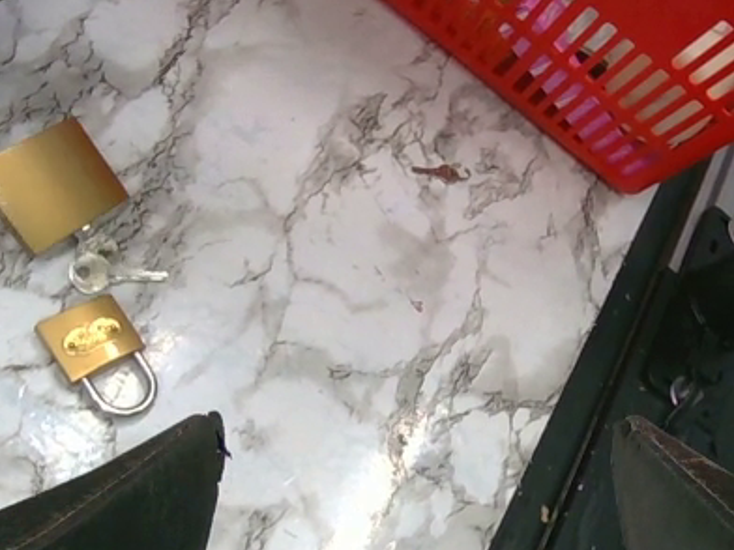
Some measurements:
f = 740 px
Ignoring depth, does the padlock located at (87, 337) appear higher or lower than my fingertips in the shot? Higher
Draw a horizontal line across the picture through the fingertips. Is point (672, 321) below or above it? Above
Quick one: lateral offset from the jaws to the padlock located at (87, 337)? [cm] Left 15.8 centimeters
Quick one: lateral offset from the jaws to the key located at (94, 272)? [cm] Left 16.6 centimeters
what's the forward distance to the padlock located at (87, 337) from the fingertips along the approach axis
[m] Around 0.134 meters
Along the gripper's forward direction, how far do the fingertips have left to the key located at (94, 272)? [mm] Around 174 millimeters
